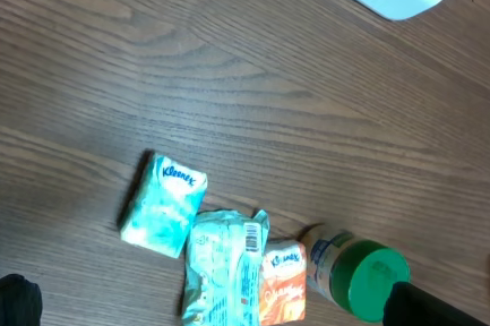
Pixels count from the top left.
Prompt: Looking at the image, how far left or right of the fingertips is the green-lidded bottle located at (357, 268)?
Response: 12.2 centimeters right

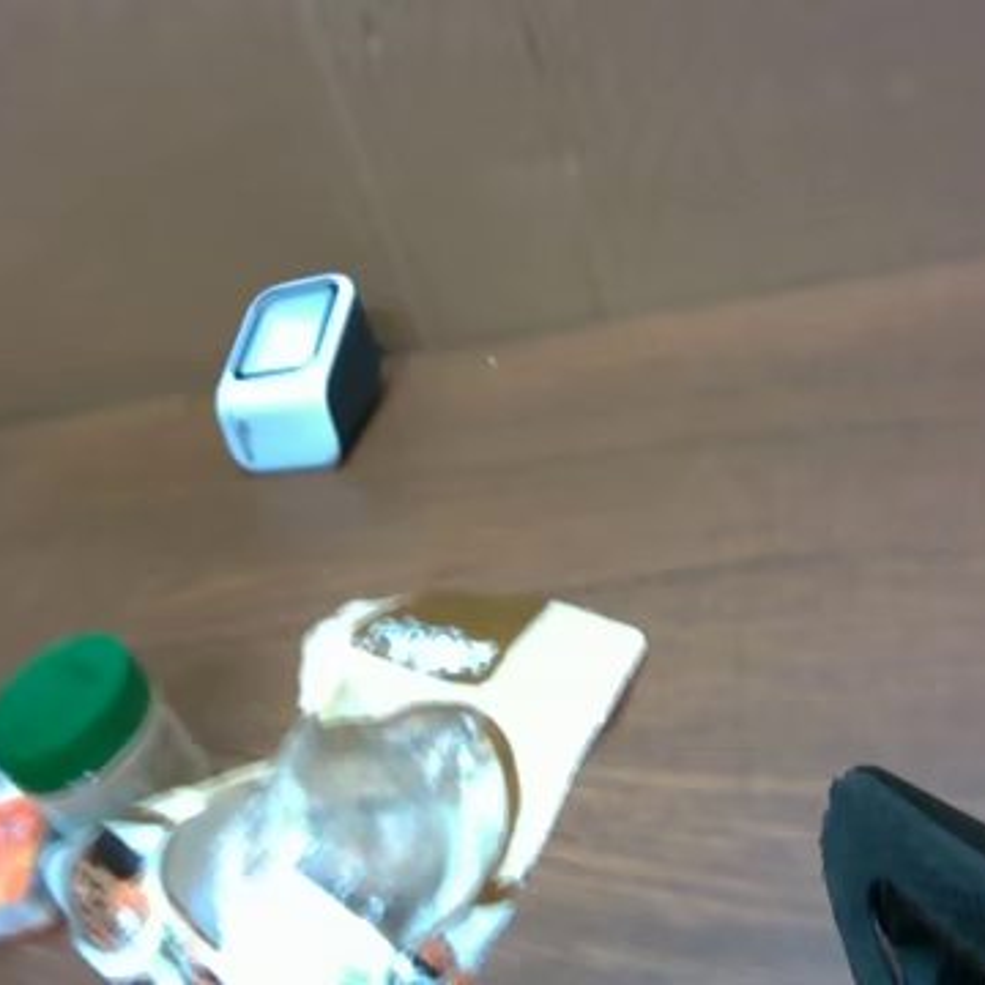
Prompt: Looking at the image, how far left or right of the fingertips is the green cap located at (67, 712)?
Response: 13.4 centimeters left

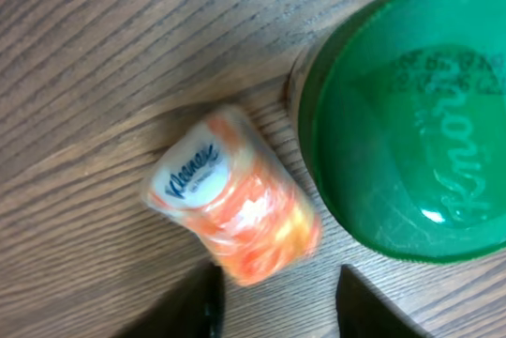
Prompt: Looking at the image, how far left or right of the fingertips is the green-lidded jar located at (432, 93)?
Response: 3.1 centimeters right

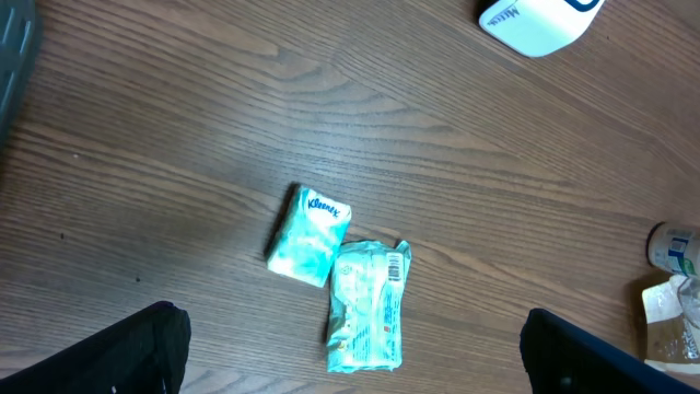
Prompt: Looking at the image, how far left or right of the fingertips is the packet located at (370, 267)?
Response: 1.8 centimeters right

